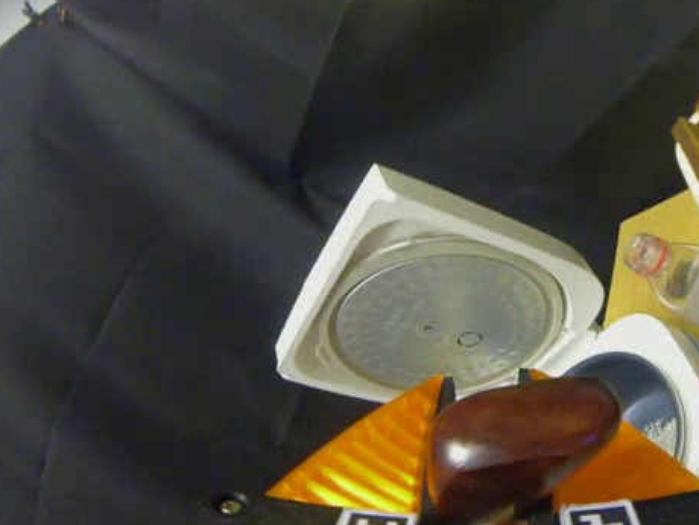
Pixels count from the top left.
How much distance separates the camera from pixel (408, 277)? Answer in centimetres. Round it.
33
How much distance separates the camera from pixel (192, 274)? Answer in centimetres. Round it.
99
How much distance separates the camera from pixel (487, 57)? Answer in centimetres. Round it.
51
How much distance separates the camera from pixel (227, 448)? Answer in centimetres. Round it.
90
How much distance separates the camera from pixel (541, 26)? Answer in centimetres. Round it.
44
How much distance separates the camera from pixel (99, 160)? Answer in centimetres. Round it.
96
